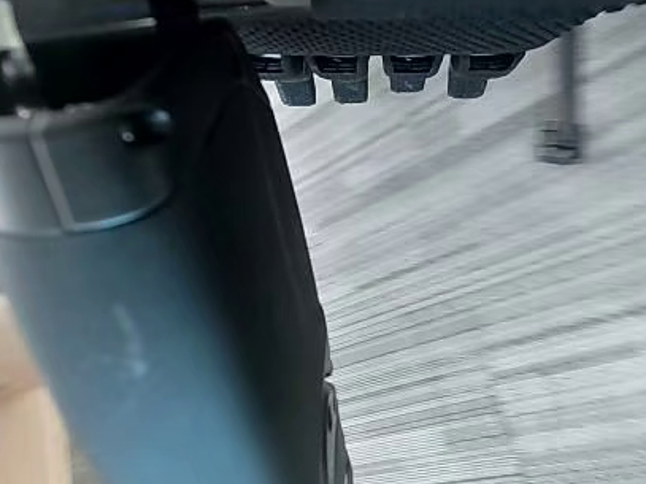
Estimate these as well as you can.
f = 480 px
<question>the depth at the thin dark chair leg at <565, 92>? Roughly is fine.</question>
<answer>about 23 inches</answer>
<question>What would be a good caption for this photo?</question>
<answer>A blurry close-up of dark equipment above a pale grey, streaked surface.</answer>
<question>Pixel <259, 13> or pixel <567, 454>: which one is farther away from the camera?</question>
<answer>pixel <567, 454></answer>
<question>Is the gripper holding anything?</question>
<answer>I can't see anything clearly held by the gripper.</answer>
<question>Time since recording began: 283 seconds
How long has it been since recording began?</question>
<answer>283 seconds</answer>
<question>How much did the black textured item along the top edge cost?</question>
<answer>The photo can't show that.</answer>
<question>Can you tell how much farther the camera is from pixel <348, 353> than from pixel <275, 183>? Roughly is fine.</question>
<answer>about 28 inches</answer>
